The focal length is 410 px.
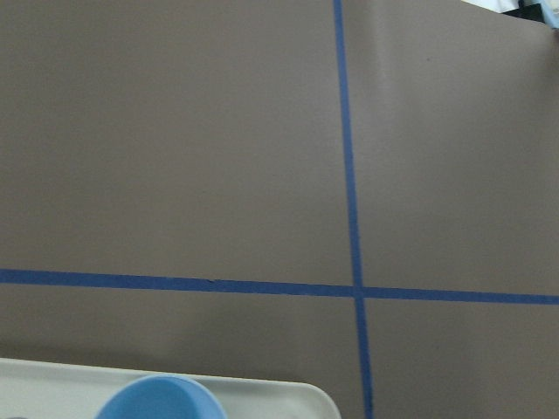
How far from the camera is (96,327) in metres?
0.292

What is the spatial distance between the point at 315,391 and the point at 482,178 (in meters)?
0.305

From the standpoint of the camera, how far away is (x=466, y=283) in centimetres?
41.0

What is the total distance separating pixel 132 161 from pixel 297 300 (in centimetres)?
18.1

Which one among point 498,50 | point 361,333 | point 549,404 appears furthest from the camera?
point 498,50

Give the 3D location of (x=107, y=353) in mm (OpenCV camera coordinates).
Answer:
(-123, 101, 289)

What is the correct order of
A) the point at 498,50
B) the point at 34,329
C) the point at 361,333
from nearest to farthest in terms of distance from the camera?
the point at 34,329
the point at 361,333
the point at 498,50

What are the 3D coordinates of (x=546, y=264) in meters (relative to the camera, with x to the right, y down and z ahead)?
(0.298, 0.059, 0.453)

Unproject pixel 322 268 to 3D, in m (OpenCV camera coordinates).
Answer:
(0.038, 0.051, 0.364)

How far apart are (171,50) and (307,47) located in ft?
0.469

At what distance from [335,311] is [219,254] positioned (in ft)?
0.371

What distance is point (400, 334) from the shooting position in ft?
1.212

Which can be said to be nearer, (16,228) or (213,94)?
(16,228)

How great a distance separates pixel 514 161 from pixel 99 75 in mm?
460

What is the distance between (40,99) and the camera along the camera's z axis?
32.7 centimetres

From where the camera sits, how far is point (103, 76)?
350 millimetres

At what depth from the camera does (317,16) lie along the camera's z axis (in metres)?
0.451

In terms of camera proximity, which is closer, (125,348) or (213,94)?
(125,348)

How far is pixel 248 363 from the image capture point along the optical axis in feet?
1.046

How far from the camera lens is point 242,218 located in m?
0.353

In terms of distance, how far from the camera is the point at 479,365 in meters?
0.387

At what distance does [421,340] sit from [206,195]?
0.236 m
